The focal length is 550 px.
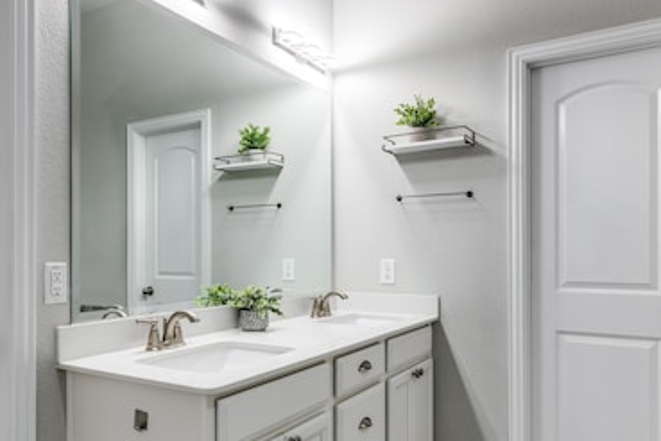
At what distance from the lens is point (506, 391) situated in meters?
2.52

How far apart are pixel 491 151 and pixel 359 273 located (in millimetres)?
873

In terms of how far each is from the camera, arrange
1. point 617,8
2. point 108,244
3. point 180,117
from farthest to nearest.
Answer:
point 617,8, point 180,117, point 108,244

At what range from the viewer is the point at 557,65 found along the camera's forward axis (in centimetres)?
258

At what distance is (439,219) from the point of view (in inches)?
106

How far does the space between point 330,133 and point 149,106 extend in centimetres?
127

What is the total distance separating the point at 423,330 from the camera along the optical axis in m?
2.54

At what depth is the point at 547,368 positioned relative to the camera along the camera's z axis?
2.55 metres

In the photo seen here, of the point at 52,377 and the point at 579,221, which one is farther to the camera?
the point at 579,221

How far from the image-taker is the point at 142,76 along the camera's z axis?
6.04ft

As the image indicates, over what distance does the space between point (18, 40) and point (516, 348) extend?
87.9 inches

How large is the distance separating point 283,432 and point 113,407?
48cm

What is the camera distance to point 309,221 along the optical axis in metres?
2.76

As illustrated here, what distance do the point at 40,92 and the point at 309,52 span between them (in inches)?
60.4

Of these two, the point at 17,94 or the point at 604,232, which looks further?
the point at 604,232

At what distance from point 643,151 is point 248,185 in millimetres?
1647

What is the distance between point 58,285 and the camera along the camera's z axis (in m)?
1.48

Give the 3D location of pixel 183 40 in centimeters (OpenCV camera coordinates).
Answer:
(-55, -66, 201)

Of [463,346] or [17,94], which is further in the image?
[463,346]

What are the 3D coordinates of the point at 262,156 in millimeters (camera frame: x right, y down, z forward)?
(-310, -279, 2435)

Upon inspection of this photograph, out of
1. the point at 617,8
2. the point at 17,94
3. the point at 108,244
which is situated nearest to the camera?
the point at 17,94

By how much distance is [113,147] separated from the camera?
5.65 ft

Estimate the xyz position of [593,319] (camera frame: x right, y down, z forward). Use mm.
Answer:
(1127, 436, 2462)
